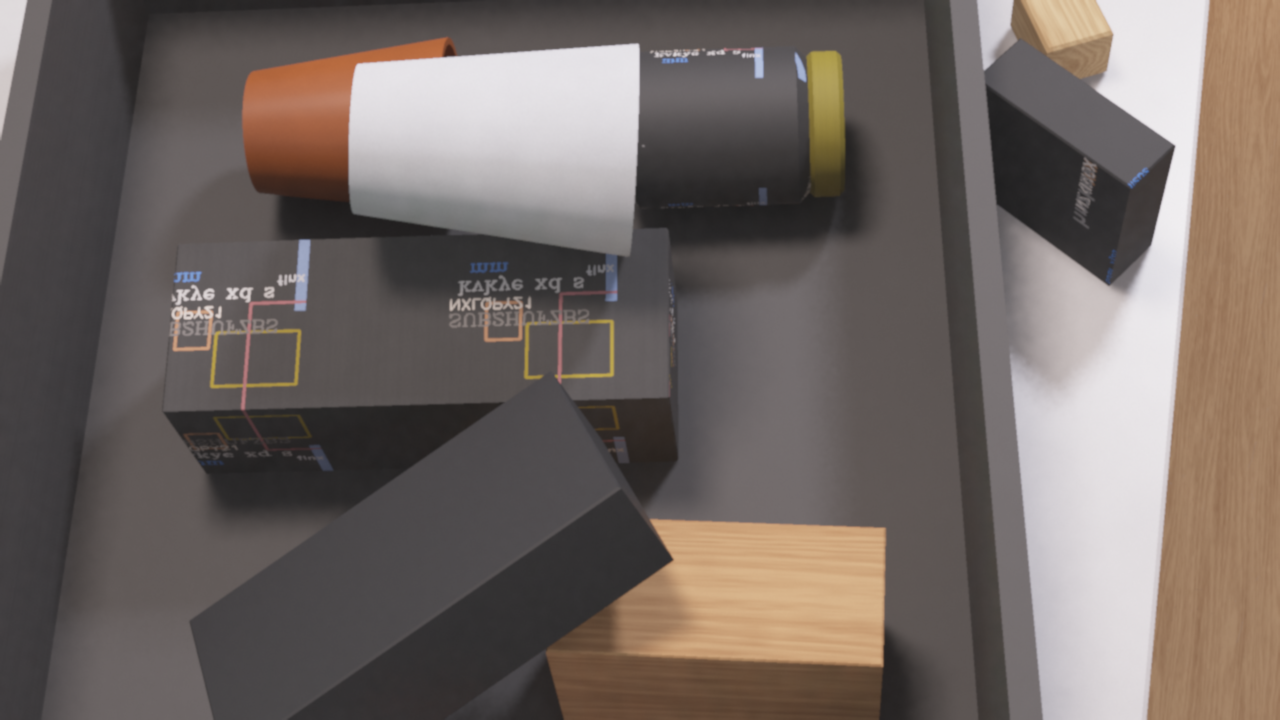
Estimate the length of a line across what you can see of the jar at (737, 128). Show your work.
Actual size ≈ 6.8 cm
Edge pixels: (735, 48), (740, 205)
Size in pixels = √((740 - 735)² + (205 - 48)²) = 157 px
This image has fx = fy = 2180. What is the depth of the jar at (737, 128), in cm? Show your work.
Distance = focal length × actual size / size in pixels = 2180 × 6.8 / 157 = 94.4 cm
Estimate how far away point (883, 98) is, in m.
1.016
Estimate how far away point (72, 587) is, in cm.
91.7
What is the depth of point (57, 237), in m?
0.925
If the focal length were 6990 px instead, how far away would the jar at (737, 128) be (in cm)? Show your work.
Distance = focal length × actual size / size in pixels = 6990 × 6.8 / 157 = 302.8 cm
